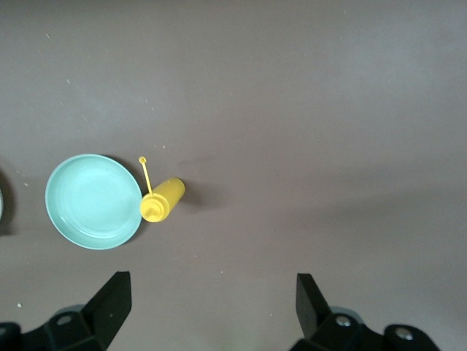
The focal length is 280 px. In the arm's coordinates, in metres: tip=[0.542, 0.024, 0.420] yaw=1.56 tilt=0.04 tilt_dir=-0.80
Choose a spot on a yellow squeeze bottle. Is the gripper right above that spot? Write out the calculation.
Yellow squeeze bottle: pixel (163, 197)
Spot straight below the gripper: (233, 176)
Offset right in the image ≈ -0.112 m
Offset up in the image ≈ -0.015 m
Image right, in the arm's axes = (cos(yaw), sin(yaw)) = (cos(1.56), sin(1.56)) = (0.011, 1.000)
Image up, in the arm's axes = (-sin(yaw), cos(yaw)) = (-1.000, 0.011)
Move = offset right · image right + offset up · image up = -0.112 · (0.011, 1.000) + (-0.015) · (-1.000, 0.011) = (0.014, -0.112) m
Target = tip + move = (0.542, 0.024) + (0.014, -0.112) = (0.556, -0.088) m
Length of the move = √(0.014² + (-0.112)²) = 0.113 m
Lined up (within 0.02 m)? 0.113 ≥ 0.02, so no
